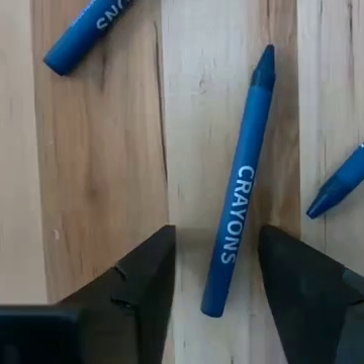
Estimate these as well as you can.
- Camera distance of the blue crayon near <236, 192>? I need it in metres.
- About 0.100 m.
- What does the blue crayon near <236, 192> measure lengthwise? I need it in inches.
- About 3.4 in.
